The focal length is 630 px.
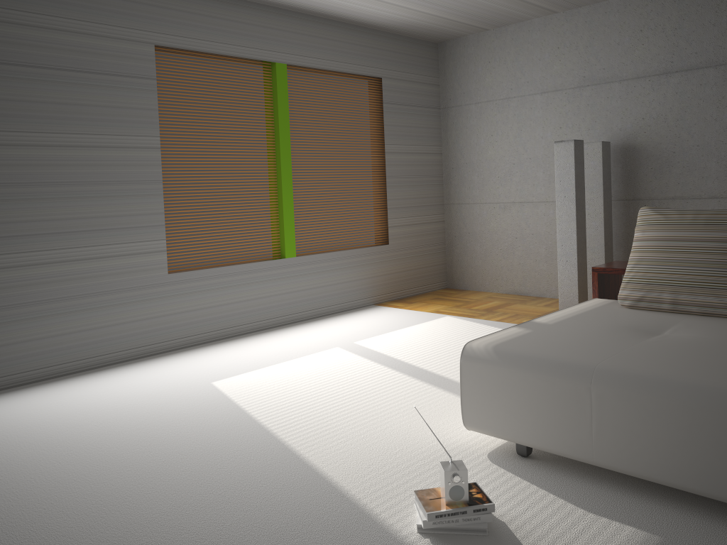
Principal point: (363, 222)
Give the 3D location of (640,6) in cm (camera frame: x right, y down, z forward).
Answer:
(274, -215, 622)

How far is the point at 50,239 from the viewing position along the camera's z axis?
184 inches

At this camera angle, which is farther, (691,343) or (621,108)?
(621,108)

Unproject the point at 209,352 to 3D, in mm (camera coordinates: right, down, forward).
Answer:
(-1295, 1096, 5286)

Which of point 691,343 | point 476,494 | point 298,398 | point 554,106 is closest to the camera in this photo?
point 476,494

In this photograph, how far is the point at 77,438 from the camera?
3.46 metres

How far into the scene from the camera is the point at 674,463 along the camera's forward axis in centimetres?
241

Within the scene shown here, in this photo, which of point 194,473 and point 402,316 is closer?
point 194,473

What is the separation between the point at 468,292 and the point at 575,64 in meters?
2.92

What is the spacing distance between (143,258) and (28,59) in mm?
1725

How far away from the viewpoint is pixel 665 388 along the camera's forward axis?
95.6 inches

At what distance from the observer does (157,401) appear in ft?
13.3

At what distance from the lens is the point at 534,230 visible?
23.6 feet

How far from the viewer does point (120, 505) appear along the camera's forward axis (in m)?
2.68

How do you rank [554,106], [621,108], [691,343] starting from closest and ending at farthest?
[691,343] → [621,108] → [554,106]

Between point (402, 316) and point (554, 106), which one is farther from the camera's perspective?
point (554, 106)

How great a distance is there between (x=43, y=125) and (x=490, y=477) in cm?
392

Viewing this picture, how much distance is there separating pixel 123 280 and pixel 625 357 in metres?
3.87

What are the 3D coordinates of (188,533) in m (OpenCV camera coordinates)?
(-0.68, 1.21, 2.43)

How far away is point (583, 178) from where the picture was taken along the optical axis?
5.94m

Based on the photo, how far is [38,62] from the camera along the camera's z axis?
4608 millimetres

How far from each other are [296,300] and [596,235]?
310cm

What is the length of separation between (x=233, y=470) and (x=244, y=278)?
304cm
